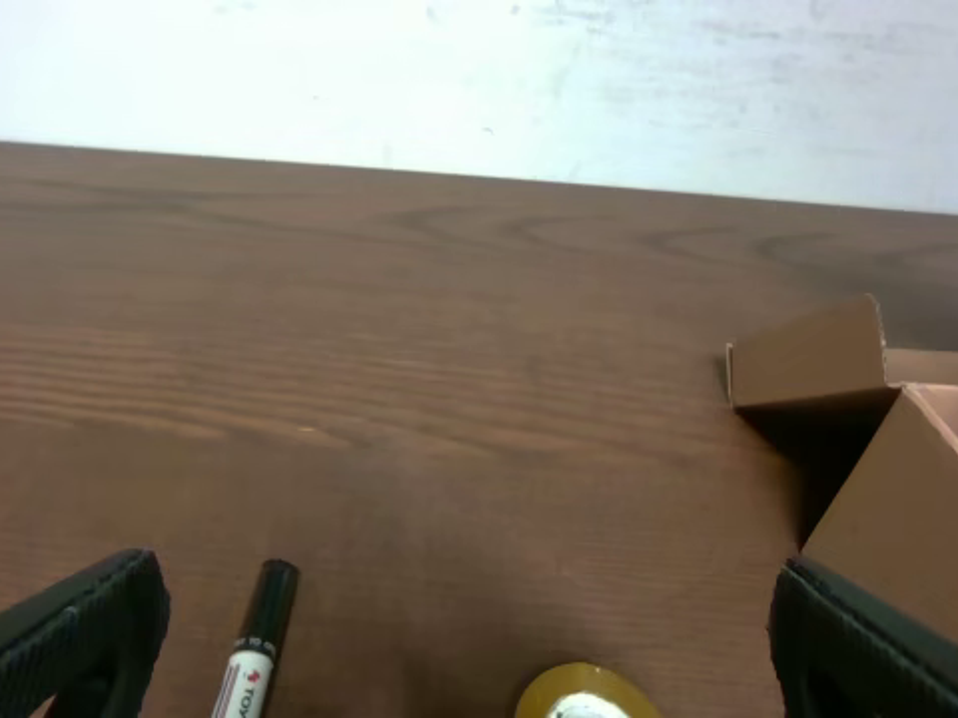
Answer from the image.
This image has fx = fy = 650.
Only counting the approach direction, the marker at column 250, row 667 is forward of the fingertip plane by 8cm.
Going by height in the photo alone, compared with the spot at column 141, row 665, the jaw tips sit higher.
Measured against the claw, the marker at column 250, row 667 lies left.
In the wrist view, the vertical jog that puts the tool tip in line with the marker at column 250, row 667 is 12cm down.
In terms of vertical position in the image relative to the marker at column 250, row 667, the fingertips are further up.
